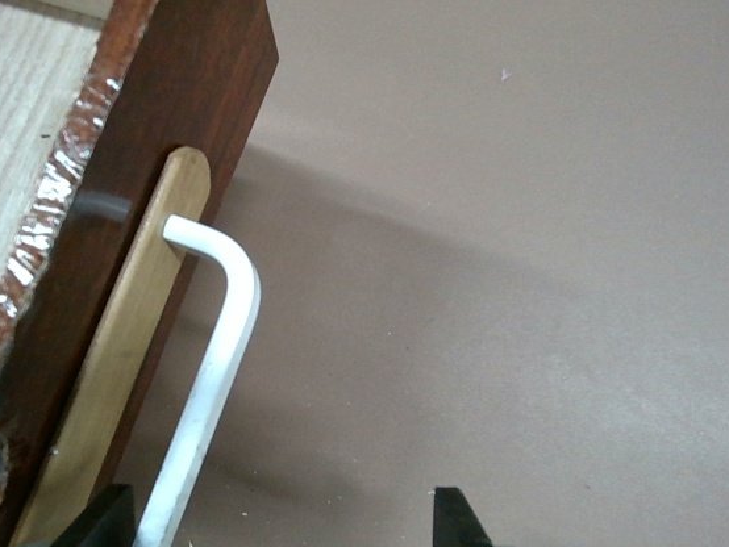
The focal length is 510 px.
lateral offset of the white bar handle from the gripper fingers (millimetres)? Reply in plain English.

Best guess: 11 millimetres to the left.

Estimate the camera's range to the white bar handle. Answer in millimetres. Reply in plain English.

Roughly 136 millimetres from the viewpoint.

